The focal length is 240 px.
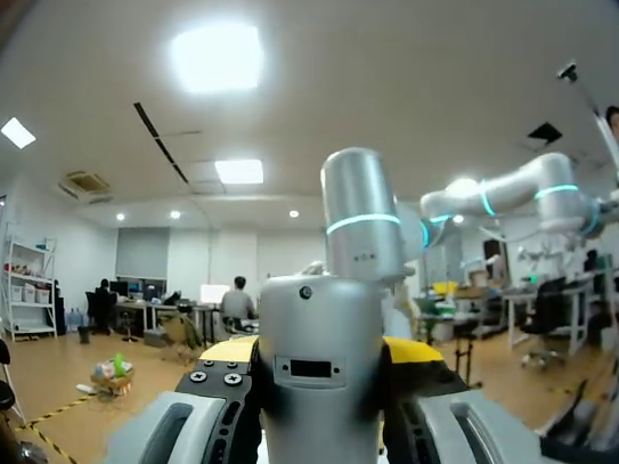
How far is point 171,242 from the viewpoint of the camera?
4.460 m

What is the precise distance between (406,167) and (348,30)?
219.6 cm

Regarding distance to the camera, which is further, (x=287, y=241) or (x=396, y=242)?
(x=287, y=241)

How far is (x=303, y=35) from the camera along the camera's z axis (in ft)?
4.107

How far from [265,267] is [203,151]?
2603 millimetres

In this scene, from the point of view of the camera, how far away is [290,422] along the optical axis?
0.067 metres

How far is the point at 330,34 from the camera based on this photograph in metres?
1.240

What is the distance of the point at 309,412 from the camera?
0.217 ft

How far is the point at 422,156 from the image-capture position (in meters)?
2.765

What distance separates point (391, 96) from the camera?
1.818 metres

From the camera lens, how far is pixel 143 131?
1.961 meters

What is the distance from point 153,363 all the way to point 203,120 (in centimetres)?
310.8

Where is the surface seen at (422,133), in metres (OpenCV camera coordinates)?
(1.238, -1.103, 2.322)

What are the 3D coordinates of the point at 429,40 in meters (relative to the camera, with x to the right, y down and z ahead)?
(0.823, -1.389, 1.161)

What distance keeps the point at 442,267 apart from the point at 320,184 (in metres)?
2.917

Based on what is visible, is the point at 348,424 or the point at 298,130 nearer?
the point at 348,424

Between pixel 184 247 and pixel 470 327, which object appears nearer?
pixel 470 327
